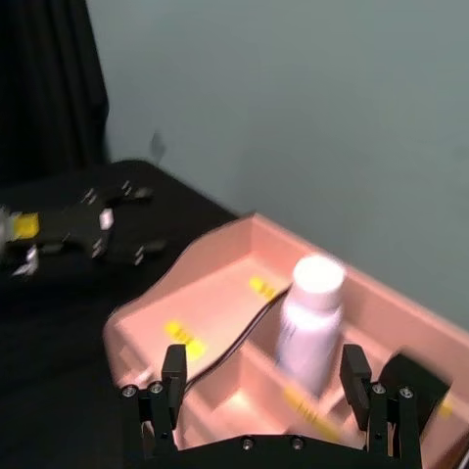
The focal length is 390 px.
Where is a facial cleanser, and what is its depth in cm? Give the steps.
Position in the image: (309, 319)
Opposite edges: (281, 321), (340, 328)
Apparent span = sqrt((340 - 281)**2 + (328 - 321)**2) = 59 px
Actual span ~ 4.2 cm
Depth = focal length * actual span / apparent span = 390 * 4.2 / 59 = 27.8 cm
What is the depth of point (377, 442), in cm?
12.0
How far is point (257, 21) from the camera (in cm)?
53.4
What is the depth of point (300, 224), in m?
0.606
